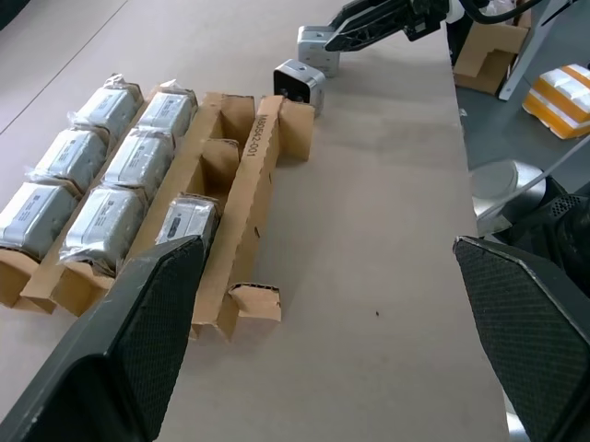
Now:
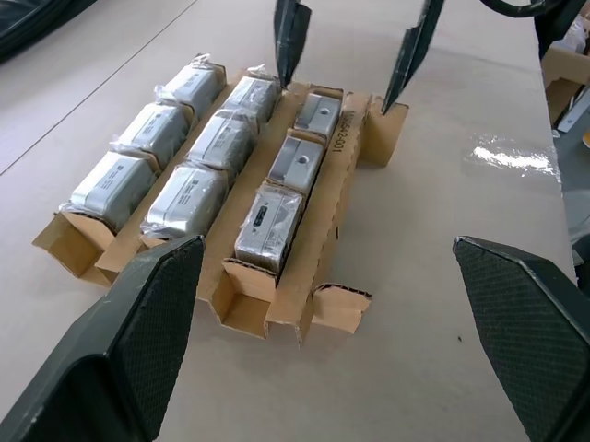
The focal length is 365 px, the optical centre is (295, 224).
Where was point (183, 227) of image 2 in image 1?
[102, 248]
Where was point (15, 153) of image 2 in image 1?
out of view
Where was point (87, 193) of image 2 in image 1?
[5, 227]
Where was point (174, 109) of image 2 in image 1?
[89, 133]
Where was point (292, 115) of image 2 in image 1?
[207, 126]
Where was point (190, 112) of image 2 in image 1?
[105, 134]
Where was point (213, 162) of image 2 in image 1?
[128, 181]
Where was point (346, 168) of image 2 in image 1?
[258, 172]
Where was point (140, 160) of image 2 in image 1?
[57, 188]
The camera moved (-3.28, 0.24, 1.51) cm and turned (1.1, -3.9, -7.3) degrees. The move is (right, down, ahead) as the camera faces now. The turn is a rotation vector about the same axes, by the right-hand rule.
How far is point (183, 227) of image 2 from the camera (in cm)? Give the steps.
Same point in image 1: (102, 248)
Lens distortion: small
Corrected for the turn = (102, 248) rotated by (-1.1, 3.9, 7.3) degrees = (131, 232)
Shift in x = 131 - 183 = -52 px
Pixels from centre = 131 - 295 = -164 px
Depth = (focal length * move right - pixels from centre * move ahead) / shift = (365 * (-3.28) - (-164) * 1.51) / (-52) = (-1197.2 - (-247.64)) / (-52) = -949.56 / (-52) = 18.3 cm
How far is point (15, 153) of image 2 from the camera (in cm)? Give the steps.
Same point in image 1: out of view, so can't triangulate
Depth by eye: about 25.6 cm
